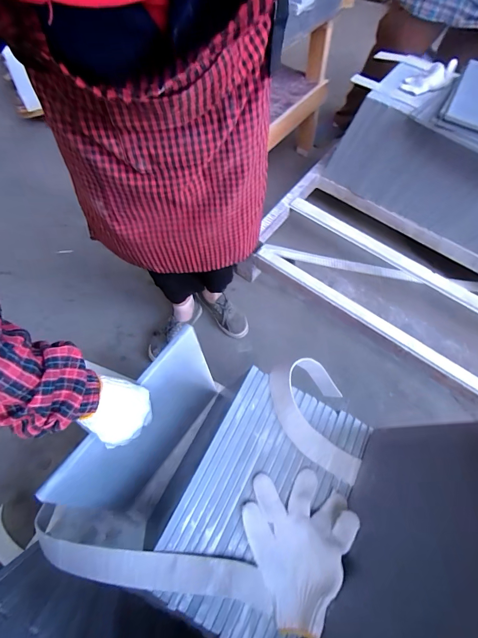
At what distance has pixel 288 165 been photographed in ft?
5.59

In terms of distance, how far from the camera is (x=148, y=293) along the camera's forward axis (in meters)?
1.11

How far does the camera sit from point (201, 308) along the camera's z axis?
1120 millimetres

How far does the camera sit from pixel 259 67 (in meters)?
0.45

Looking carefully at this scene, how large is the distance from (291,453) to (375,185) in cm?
99.1

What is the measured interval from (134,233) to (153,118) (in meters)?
0.25

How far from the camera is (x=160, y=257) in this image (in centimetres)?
72.9

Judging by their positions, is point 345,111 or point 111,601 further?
point 345,111

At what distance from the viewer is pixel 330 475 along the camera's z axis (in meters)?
0.46

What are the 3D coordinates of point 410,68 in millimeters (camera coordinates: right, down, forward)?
(536, -781, 1050)

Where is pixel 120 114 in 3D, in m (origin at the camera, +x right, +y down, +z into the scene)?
(-0.151, -0.262, 0.431)

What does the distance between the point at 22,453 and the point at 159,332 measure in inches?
19.33

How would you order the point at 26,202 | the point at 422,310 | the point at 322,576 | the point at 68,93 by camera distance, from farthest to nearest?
the point at 26,202, the point at 422,310, the point at 68,93, the point at 322,576

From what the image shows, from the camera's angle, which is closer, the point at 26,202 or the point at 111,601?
the point at 111,601

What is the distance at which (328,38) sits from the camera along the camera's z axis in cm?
114.1

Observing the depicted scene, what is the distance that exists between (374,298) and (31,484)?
1.19 metres

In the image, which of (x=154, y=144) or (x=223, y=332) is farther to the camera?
(x=223, y=332)

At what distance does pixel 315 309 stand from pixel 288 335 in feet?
0.46

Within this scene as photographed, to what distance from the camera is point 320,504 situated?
442 mm

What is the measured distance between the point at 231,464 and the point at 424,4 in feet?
4.72

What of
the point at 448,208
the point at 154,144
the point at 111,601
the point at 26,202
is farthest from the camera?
the point at 26,202

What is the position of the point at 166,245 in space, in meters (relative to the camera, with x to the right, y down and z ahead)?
(-0.150, -0.152, 0.693)

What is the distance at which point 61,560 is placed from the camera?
0.45 m
